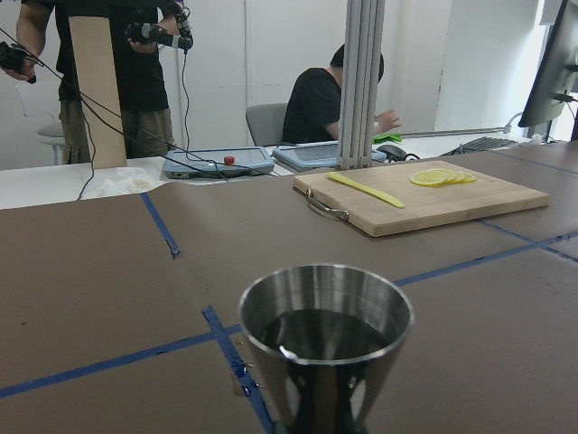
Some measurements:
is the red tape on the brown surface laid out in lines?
the tape is in lines, but it's blue, not red.
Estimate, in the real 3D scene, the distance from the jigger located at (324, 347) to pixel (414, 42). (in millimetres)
2781
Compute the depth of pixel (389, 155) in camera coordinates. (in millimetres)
1339
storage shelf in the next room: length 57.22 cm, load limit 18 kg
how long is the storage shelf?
57.22 cm
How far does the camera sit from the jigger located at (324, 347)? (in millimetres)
203
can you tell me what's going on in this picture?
a shiny metal cup sits up close in front of a brown-covered table marked with blue tape, with a cutting board holding a yellow knife and lemon slices, and two people in dark shirts in the background.
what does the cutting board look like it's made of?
light-coloured wood
